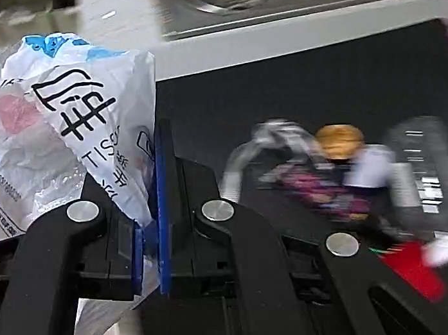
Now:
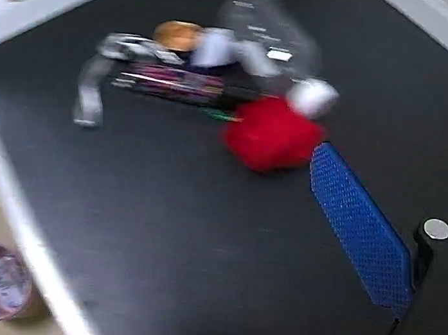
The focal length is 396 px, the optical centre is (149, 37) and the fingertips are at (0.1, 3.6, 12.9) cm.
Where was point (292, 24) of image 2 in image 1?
out of view
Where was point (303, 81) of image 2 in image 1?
[446, 236]
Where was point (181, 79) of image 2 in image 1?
[331, 195]
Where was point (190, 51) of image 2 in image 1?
[347, 164]
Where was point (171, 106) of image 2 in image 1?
[311, 218]
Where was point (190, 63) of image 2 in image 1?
[344, 179]
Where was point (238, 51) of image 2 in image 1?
[391, 175]
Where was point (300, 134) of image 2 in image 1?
[425, 292]
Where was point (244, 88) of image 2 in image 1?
[386, 219]
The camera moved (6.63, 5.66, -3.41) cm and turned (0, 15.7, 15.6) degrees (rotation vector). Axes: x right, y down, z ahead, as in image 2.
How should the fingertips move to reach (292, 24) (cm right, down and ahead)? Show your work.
Same point in image 1: out of view, so can't triangulate
Depth by eye ~ 33.0 cm
Right of the camera ~ 12.5 cm
Down from the camera ~ -1.1 cm
Offset = (right, down, depth) - fingertips = (12.5, -1.1, 33.0) - (0.1, 3.6, 12.9) = (12.4, -4.7, 20.1) cm
Is that point where the fingertips would close? no
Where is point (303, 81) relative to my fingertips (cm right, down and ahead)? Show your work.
Same point in image 1: (446, 236)
Lens distortion: too large to triangulate
Depth by eye ~ 31.3 cm
Right of the camera ~ 12.9 cm
Down from the camera ~ 3.7 cm
Offset = (right, down, depth) - fingertips = (12.9, 3.7, 31.3) - (0.1, 3.6, 12.9) = (12.8, 0.1, 18.4) cm
Is that point where the fingertips would close? no
